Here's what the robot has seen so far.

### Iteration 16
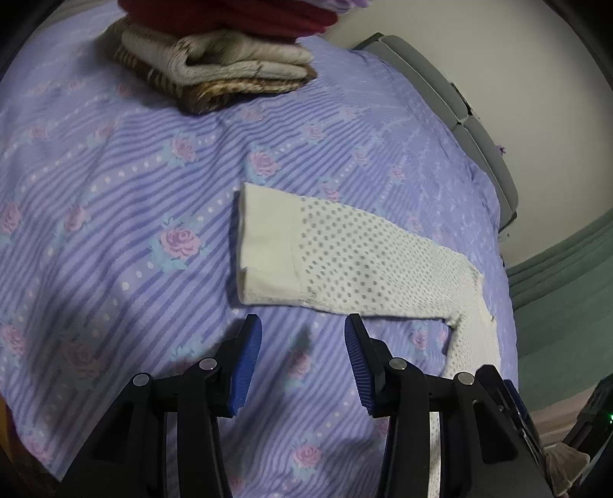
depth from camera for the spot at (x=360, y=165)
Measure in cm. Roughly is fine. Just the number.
23
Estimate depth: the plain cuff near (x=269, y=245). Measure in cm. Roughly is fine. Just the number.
13
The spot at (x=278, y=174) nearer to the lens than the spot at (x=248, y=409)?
no

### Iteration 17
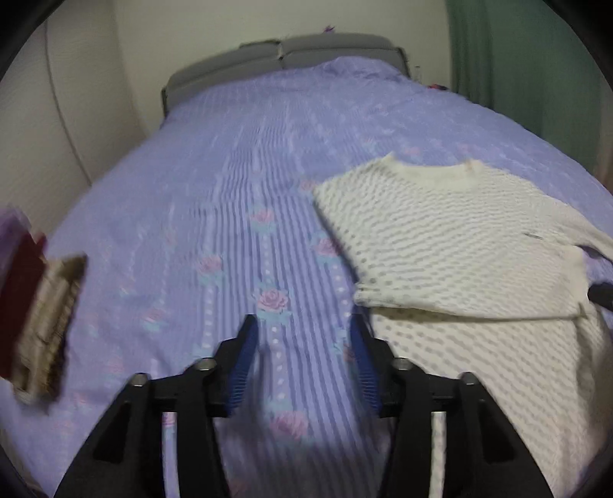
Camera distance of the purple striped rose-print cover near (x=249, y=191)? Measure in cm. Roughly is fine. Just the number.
24
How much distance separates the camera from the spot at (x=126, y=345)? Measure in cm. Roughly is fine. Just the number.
14
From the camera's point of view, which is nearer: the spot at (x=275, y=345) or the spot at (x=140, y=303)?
spot at (x=275, y=345)
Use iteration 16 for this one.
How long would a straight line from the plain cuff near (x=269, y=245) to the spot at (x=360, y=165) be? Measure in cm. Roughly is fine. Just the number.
15

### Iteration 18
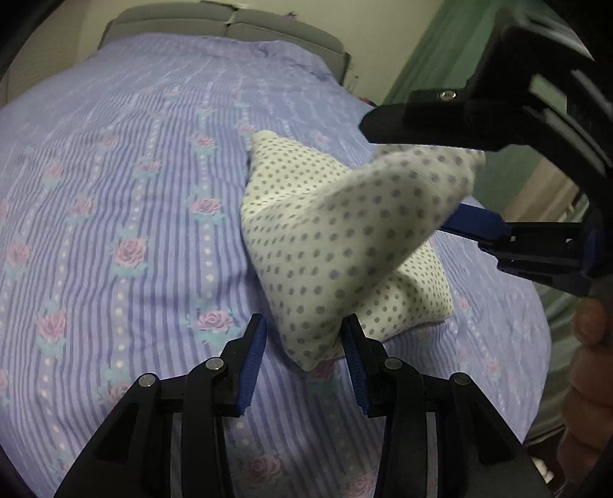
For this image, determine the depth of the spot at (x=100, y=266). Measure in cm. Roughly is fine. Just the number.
10
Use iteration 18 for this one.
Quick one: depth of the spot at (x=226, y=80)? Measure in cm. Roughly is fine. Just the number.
35

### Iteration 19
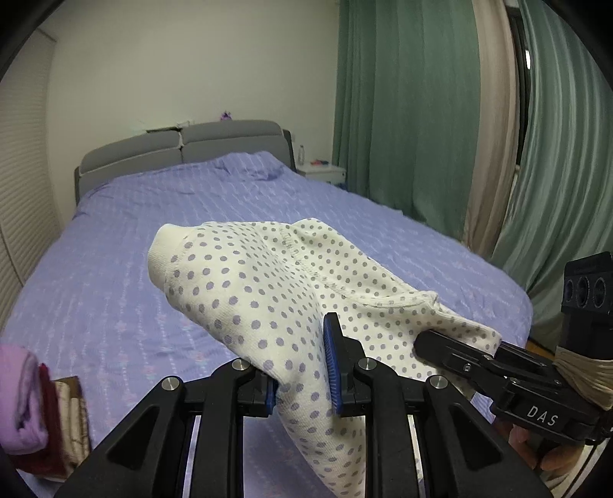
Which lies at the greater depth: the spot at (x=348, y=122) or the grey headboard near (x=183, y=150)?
spot at (x=348, y=122)
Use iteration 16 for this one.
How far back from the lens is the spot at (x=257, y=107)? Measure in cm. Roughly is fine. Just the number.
18
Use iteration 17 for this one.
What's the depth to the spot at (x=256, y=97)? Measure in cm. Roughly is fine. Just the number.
81
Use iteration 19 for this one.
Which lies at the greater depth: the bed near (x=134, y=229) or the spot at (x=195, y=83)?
spot at (x=195, y=83)
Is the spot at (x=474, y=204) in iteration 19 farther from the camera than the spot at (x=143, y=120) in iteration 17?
no
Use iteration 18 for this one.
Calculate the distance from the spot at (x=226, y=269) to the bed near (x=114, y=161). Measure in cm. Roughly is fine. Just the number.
15
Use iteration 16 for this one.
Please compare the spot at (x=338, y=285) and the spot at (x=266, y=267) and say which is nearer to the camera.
spot at (x=266, y=267)
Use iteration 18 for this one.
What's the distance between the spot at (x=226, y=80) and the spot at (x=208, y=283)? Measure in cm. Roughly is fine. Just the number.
45
